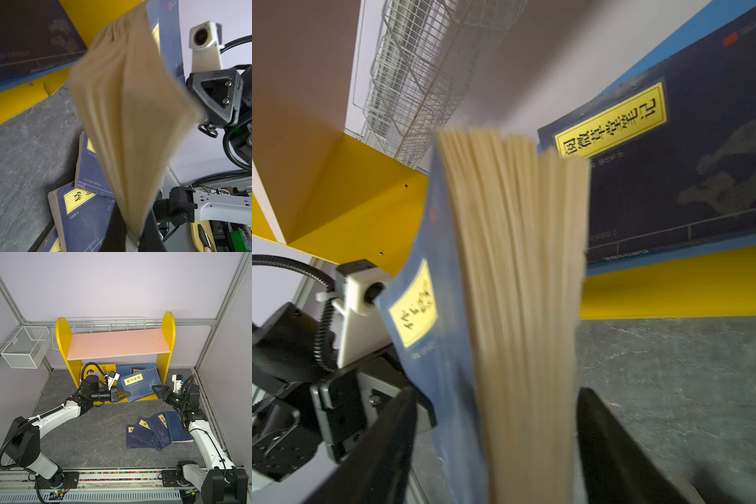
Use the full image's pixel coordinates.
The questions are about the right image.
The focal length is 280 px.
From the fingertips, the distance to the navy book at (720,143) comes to 186 millimetres.
